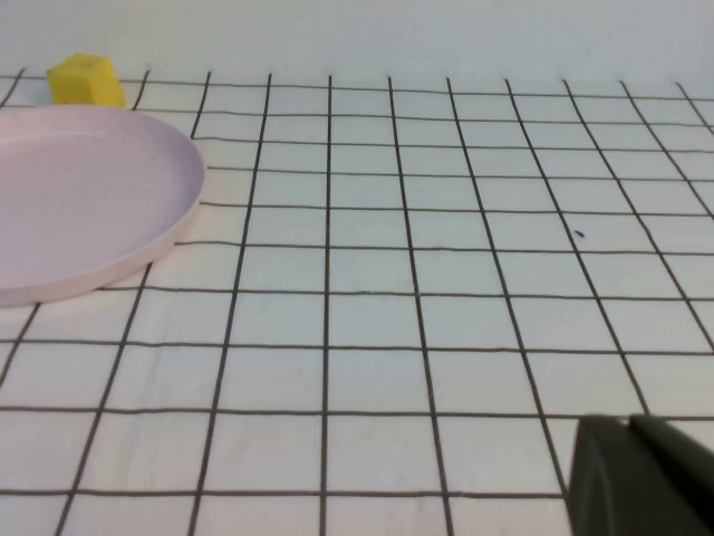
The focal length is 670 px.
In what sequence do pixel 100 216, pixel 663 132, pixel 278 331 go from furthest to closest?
pixel 663 132 > pixel 100 216 > pixel 278 331

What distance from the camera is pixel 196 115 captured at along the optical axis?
590 millimetres

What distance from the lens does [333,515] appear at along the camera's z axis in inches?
12.55

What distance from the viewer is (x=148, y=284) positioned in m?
0.43

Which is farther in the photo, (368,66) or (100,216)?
(368,66)

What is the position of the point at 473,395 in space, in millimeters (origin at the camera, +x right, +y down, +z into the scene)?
(70, 67, 377)

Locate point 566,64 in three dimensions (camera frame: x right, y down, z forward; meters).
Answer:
(0.215, -0.209, 0.669)

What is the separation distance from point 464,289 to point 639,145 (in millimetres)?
259

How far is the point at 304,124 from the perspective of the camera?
1.919 ft

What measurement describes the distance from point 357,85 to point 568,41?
208 millimetres

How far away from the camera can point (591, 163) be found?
0.56m

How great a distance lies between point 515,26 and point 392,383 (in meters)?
0.42

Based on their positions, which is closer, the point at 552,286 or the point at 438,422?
the point at 438,422

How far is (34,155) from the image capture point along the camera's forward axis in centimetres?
52.5

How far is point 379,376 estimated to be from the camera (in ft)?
1.25

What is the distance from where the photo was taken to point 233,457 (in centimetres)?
33.9

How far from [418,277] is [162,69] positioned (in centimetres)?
35.9

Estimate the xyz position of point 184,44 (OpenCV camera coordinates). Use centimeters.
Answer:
(-15.3, -21.7, 63.5)

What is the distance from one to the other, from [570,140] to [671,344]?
0.778 ft

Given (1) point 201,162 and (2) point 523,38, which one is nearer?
(1) point 201,162

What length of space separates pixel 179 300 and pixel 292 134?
214 millimetres

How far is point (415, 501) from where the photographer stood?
1.074ft

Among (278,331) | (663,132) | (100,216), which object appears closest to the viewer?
(278,331)
